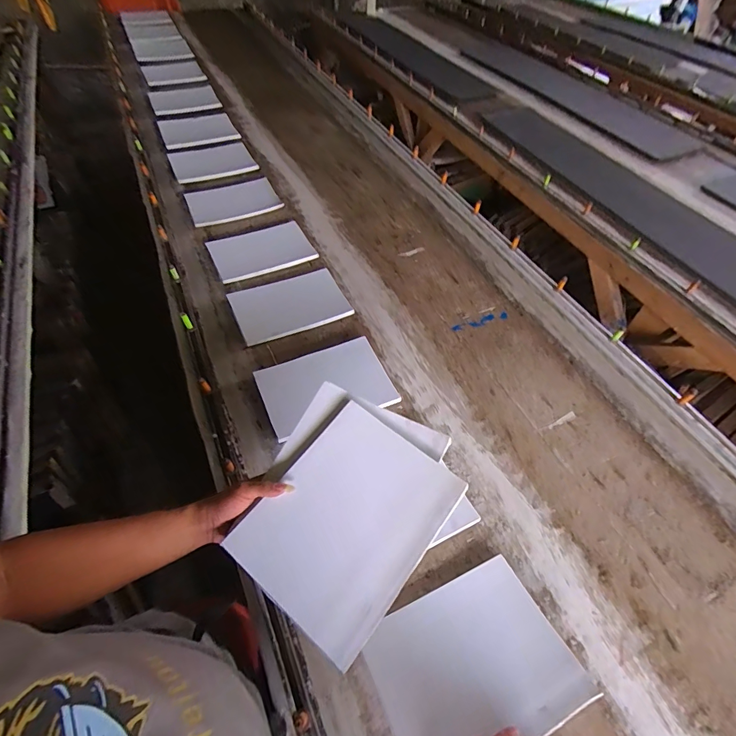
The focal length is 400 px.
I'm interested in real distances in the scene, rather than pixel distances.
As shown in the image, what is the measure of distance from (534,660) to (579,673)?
0.193 feet

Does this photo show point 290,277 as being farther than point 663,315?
No

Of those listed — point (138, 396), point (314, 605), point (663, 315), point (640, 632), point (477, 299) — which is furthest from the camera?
point (138, 396)

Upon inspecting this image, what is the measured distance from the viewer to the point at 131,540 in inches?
18.66

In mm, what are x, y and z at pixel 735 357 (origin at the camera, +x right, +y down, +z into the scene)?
(952, -28, 1042)

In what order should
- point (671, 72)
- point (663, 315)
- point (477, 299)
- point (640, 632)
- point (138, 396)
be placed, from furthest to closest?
point (671, 72) > point (138, 396) > point (663, 315) > point (477, 299) > point (640, 632)

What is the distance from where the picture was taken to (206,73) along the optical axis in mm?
1576

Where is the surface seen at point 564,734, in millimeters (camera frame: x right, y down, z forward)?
(268, 499, 547)

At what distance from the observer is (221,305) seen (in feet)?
3.180

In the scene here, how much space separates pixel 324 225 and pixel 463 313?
1.596ft

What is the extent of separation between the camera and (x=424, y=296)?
1019 millimetres

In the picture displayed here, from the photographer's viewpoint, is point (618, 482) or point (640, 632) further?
point (618, 482)

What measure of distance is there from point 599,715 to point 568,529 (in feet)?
0.820

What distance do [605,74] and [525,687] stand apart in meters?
2.535

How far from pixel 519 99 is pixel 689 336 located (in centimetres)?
140.4

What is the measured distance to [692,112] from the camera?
175.1cm

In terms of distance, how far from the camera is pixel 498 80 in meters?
1.954

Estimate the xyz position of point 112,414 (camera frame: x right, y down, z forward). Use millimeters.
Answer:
(-818, 148, 1288)

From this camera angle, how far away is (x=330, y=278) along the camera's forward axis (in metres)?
1.042

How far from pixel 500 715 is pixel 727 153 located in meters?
2.001

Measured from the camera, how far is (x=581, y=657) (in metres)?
0.598

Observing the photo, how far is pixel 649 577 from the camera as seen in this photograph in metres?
0.664

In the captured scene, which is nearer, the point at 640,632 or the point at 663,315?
the point at 640,632
